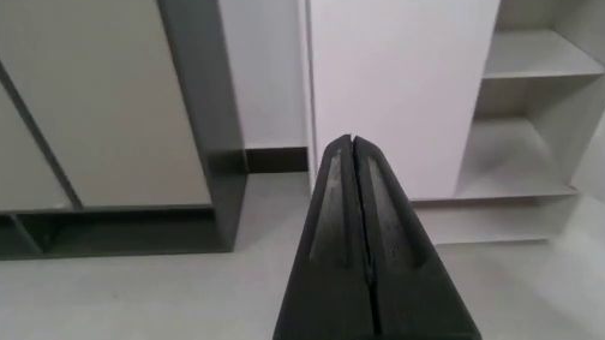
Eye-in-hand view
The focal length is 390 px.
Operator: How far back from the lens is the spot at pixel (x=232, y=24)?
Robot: 758 mm.
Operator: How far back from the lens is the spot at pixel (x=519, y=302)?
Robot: 649 mm.
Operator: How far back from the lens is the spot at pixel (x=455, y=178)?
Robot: 628 mm.
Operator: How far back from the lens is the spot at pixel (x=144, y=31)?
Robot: 506 mm.
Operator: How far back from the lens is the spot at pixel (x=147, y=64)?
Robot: 533 mm.
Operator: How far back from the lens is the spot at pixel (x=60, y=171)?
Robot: 650 mm.
